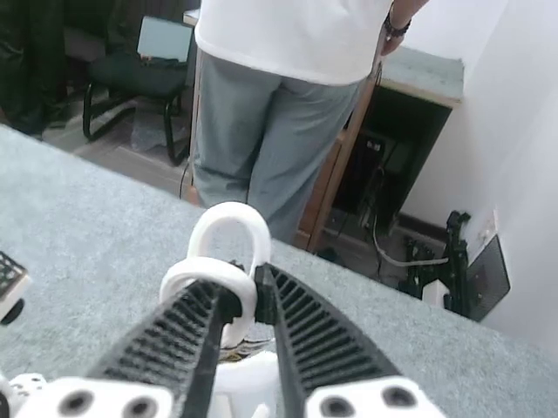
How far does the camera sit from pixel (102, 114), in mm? 2043mm
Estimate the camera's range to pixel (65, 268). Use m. 0.475m
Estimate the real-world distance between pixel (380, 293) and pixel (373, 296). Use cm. 1.3cm
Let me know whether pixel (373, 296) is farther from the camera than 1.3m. no
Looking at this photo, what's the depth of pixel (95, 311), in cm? 43.8cm
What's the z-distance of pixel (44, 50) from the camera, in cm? 173.0cm
